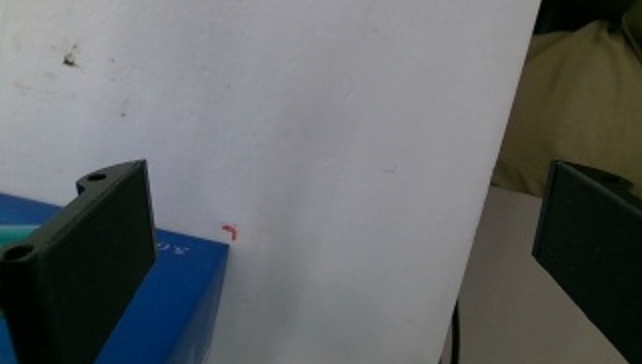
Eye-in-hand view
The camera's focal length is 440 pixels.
Query: Estimate the distance from the camera to point <369, 41>. Reply in plain English.
Result: Relative to the camera, point <369, 41> sits at a depth of 24.7 cm.
Query: In this picture, how far from the camera is point <45, 7>? Reply in plain English.
Result: The distance between the lens and point <45, 7> is 23.8 cm.
Query: Find the distance between point <237, 347> and the camera. Reply in plain English.
Result: Point <237, 347> is at a depth of 27.2 cm.
